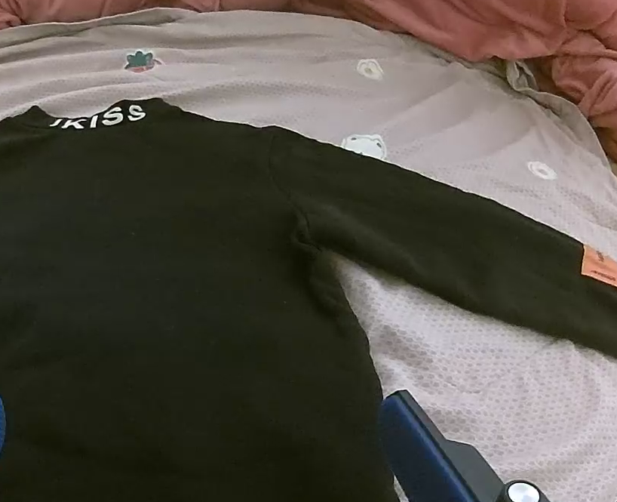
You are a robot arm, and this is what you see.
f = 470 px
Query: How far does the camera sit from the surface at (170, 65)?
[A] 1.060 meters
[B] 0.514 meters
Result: [B]
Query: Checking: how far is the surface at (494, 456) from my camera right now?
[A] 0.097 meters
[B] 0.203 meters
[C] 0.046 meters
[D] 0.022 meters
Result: [B]
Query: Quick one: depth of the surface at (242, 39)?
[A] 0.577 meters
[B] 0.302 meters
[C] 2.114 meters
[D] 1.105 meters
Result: [A]
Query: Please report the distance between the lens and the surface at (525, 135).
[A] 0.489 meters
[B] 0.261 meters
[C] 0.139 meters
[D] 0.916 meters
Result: [A]
